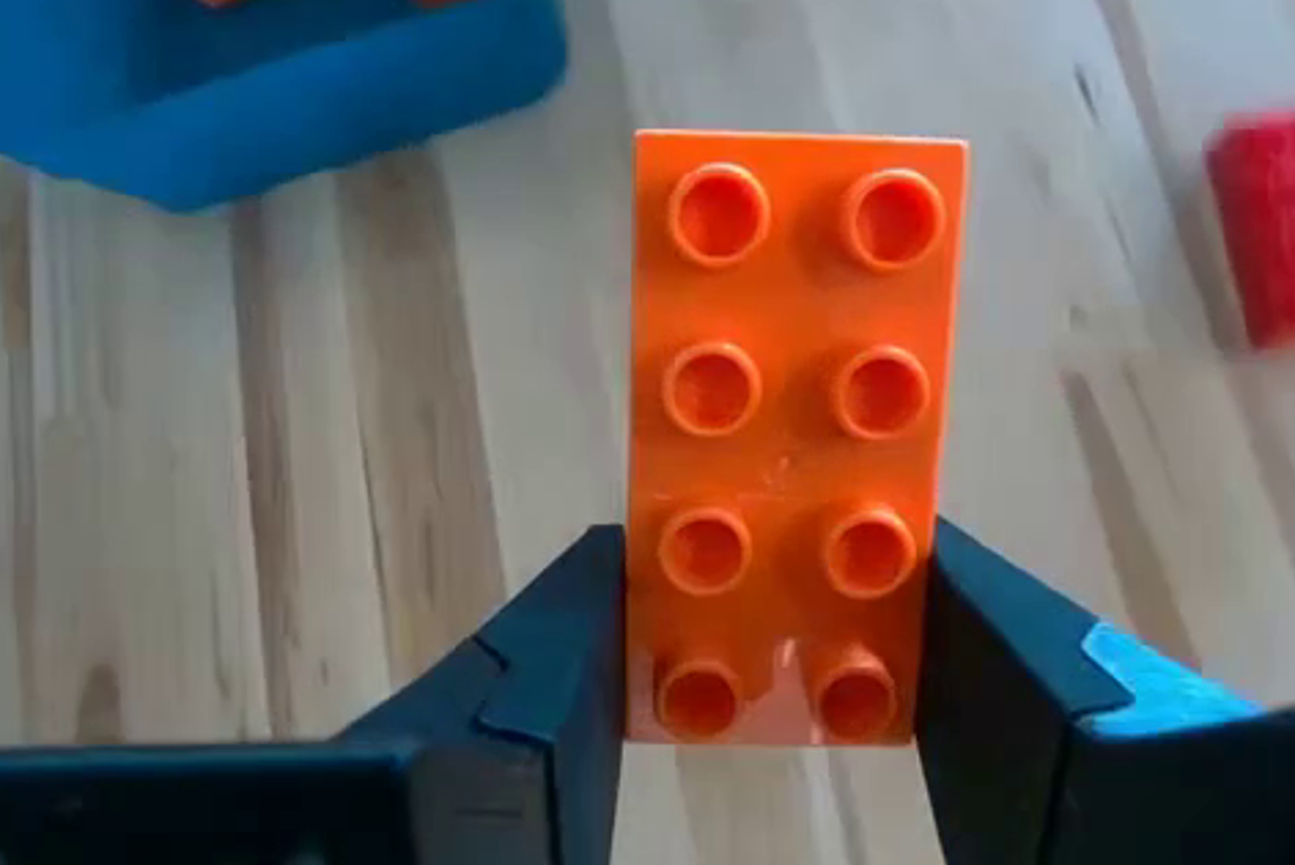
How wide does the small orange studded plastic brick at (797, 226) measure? about 2.9 cm
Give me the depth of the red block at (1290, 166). about 24.6 cm
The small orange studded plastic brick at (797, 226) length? about 5.8 cm
